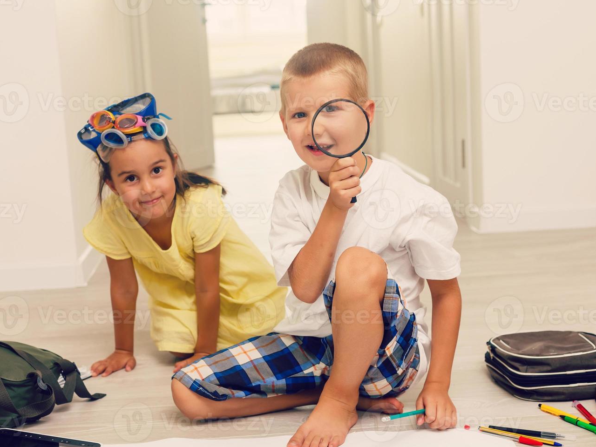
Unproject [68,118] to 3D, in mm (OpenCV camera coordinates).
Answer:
(-819, -373, 2474)

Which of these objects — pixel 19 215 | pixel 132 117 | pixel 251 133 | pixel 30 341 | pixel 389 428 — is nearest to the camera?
pixel 389 428

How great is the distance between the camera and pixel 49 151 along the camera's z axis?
2431mm

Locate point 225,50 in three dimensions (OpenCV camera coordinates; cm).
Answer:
(-90, -213, 855)

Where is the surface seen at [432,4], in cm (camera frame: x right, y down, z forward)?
(67, -109, 347)

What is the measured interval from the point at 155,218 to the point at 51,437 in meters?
0.61

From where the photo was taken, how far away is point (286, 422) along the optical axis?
137cm

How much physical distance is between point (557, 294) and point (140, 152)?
4.28 feet

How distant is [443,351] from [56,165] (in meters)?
1.64

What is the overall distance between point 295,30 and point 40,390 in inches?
308

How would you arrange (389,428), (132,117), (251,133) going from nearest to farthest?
1. (389,428)
2. (132,117)
3. (251,133)

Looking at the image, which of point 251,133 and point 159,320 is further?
point 251,133

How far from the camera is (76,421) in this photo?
55.9 inches

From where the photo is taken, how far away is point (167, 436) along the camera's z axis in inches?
52.5

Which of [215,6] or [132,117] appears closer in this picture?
[132,117]

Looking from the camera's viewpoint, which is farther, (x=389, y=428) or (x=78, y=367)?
(x=78, y=367)

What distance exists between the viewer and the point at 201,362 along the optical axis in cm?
140

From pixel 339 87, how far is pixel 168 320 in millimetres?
813

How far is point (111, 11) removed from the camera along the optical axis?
3670mm

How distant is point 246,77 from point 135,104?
6550 mm

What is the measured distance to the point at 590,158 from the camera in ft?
9.74

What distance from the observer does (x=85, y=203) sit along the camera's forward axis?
2.73 m

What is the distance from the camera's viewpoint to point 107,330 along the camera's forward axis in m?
2.01
